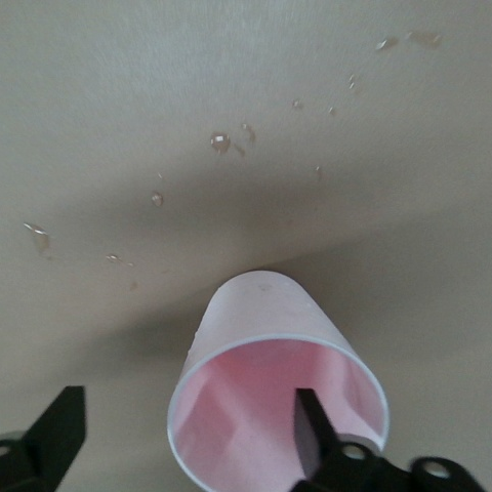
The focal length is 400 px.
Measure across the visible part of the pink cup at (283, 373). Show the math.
Real size ≈ 6.8 cm
Endpoints: (167, 424), (349, 345)
Size in the image = √((349 - 167)² + (424 - 345)²) = 198 px
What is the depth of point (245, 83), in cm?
17.8
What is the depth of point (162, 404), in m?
0.233
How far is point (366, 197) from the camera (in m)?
0.193
